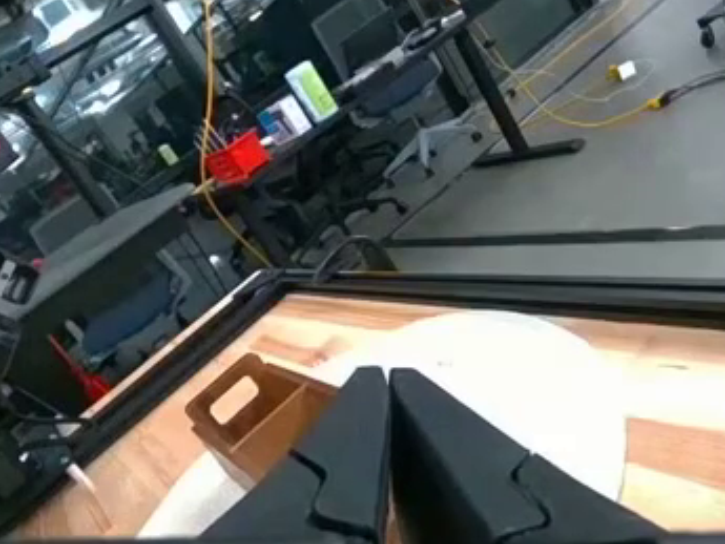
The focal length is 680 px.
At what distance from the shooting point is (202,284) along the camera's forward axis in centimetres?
360.1

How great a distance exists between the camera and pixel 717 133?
2.403 metres

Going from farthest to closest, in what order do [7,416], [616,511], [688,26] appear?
[688,26]
[7,416]
[616,511]

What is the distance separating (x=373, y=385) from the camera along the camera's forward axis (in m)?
0.098

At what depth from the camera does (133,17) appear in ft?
10.985

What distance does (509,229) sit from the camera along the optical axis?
106.89 inches

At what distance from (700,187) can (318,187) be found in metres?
2.050

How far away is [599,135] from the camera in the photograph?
117.76 inches

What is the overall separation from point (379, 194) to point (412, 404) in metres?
3.963

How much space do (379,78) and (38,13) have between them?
1688 mm

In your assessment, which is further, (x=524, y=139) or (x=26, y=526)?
(x=524, y=139)

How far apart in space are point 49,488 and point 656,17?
13.692 ft

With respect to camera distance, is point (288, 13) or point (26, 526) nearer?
point (26, 526)

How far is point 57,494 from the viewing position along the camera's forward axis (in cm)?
67.8

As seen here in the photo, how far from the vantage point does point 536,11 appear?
4.735 metres

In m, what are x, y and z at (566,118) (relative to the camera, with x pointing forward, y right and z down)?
(3.361, 0.980, -0.739)

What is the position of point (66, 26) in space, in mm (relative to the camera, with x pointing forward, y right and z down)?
(3240, -1426, -1182)

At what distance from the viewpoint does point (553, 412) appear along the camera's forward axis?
377 millimetres

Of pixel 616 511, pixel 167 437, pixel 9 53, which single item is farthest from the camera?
pixel 9 53

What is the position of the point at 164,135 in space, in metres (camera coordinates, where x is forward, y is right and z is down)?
(3.500, -1.018, -0.702)

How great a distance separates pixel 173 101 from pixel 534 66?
92.11 inches

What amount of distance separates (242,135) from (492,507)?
2714 mm
